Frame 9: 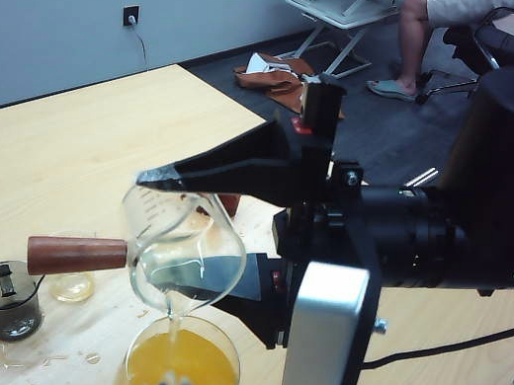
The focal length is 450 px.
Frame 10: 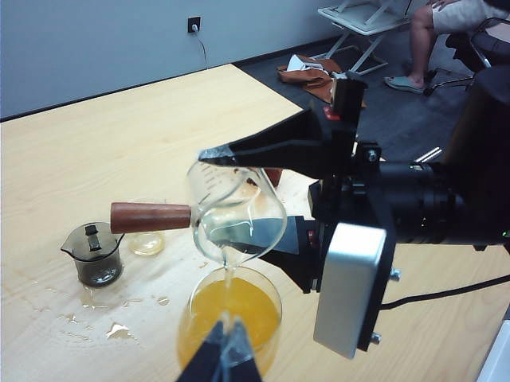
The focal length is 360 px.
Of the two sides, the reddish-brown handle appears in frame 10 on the left.
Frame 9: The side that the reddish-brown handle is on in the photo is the left.
